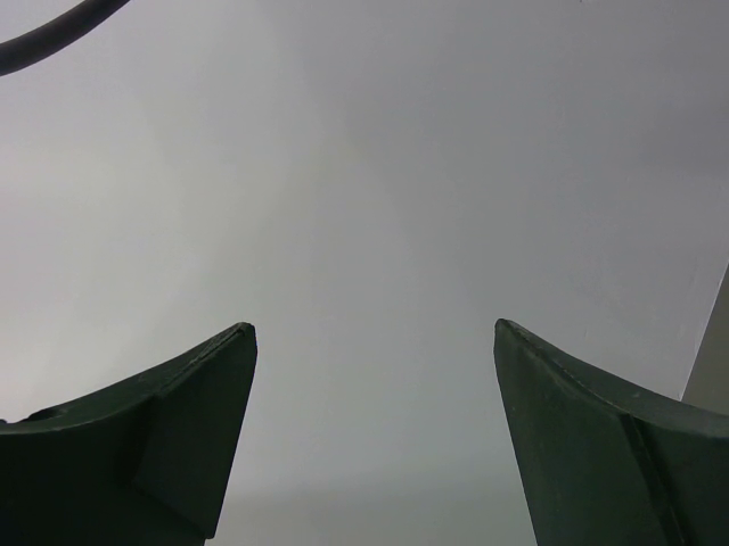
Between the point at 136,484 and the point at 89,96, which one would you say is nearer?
the point at 136,484

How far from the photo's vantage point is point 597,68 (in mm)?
388

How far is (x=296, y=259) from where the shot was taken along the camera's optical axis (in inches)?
19.46

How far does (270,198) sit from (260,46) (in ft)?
0.51

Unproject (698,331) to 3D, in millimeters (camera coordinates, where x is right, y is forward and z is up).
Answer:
(309, 414, -54)

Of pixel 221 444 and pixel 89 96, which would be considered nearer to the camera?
pixel 221 444

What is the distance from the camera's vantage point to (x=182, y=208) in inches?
20.13

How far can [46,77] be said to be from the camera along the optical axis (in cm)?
51.4

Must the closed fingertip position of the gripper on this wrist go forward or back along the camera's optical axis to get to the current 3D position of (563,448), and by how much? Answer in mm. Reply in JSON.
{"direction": "back", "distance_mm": 57}

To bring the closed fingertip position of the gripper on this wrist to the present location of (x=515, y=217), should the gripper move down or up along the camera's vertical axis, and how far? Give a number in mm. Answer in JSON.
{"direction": "up", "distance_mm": 74}

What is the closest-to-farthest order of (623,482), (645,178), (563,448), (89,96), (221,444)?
(623,482), (563,448), (221,444), (645,178), (89,96)

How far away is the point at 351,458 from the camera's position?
536 mm

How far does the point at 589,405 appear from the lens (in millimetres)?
81

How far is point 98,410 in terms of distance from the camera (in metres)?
0.08

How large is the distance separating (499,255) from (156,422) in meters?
0.40

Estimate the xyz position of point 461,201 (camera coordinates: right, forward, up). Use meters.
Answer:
(0.090, 0.441, 0.071)

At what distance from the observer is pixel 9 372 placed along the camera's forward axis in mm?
622

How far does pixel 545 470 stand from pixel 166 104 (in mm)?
526

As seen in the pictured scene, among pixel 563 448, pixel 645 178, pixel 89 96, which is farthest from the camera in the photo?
pixel 89 96

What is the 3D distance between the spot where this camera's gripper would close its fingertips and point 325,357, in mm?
375

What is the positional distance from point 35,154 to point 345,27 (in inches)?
16.10

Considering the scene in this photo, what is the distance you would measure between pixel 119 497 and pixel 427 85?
425mm

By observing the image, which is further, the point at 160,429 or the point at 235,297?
the point at 235,297

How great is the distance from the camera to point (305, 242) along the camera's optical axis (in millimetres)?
488

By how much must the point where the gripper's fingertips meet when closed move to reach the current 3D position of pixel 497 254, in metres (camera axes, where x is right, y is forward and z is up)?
(0.125, 0.294, 0.039)

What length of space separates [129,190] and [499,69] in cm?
42.8

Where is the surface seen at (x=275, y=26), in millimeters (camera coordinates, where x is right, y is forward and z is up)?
(-97, 447, 251)
